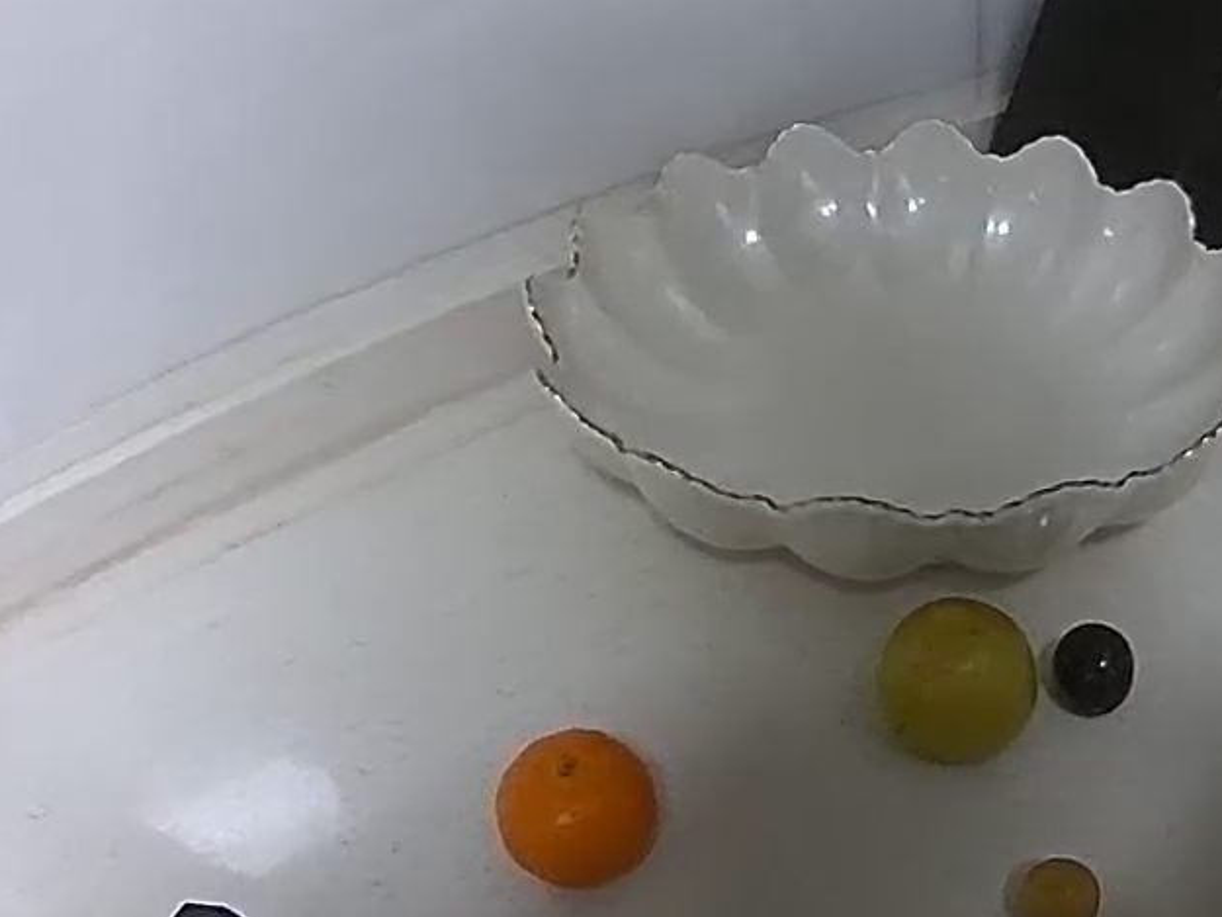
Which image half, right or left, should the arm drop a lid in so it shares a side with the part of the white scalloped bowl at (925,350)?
right
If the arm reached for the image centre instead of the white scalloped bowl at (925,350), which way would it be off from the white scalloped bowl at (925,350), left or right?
left
